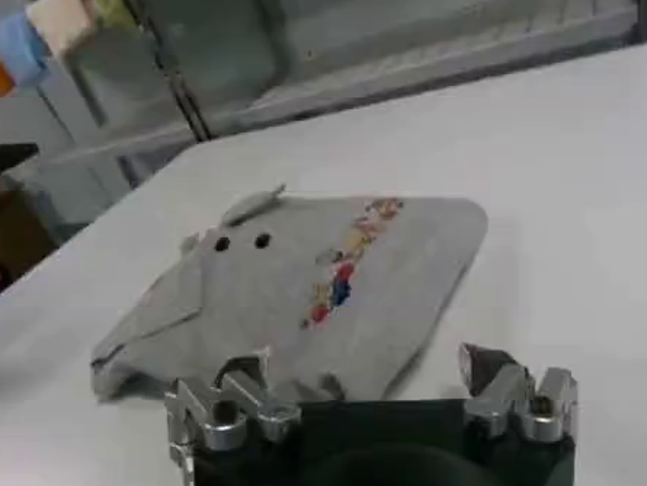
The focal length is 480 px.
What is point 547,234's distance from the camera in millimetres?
315

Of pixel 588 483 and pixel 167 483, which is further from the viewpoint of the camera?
pixel 167 483

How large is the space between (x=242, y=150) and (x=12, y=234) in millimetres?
1487

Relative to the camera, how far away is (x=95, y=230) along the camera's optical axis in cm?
71.9

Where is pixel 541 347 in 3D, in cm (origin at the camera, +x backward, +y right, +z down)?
(-24.4, 11.5, 5.5)

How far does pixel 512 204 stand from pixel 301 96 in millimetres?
903

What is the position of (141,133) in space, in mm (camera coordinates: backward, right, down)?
(-1556, -566, -342)

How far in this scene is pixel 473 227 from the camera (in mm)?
345

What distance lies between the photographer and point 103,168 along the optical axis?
2303 mm

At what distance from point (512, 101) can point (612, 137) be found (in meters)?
0.155

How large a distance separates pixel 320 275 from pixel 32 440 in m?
0.243

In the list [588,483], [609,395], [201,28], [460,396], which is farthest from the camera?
[201,28]

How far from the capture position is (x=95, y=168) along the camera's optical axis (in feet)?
7.659

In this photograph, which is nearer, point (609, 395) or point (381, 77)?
point (609, 395)

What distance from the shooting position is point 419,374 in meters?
0.263

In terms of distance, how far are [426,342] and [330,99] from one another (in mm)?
950

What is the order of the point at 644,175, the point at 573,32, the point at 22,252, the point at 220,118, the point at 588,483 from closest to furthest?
the point at 588,483 < the point at 644,175 < the point at 573,32 < the point at 220,118 < the point at 22,252

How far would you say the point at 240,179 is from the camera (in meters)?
0.656

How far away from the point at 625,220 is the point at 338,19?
1279mm

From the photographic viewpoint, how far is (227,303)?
1.162 ft

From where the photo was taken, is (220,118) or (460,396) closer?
(460,396)

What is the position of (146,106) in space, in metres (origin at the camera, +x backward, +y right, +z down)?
(-1.913, -0.678, -0.521)

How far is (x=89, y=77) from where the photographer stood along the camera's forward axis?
1.961 meters
